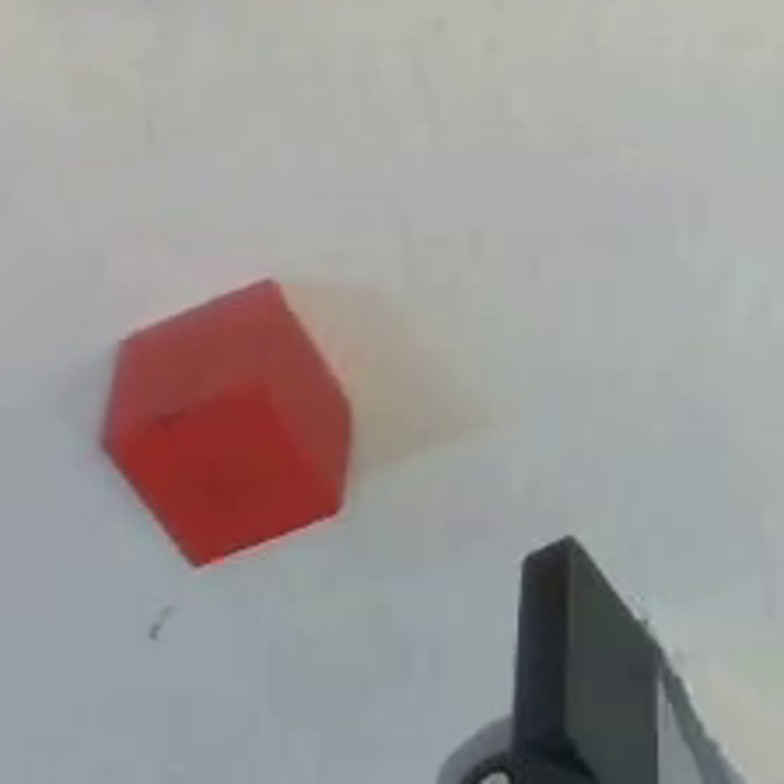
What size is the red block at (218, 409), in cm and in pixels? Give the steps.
Actual size: about 6.7 cm
Edges: (180, 317), (272, 537)
Apparent size = sqrt((272 - 180)^2 + (537 - 317)^2) = 238 px
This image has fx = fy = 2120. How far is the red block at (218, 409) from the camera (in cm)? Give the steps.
Depth = focal length * actual size / apparent size = 2120 * 6.7 / 238 = 59.7 cm
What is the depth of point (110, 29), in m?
0.55
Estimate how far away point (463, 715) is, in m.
0.72
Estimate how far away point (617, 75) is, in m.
0.56
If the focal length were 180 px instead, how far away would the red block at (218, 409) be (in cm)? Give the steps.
Depth = focal length * actual size / apparent size = 180 * 6.7 / 238 = 5.1 cm
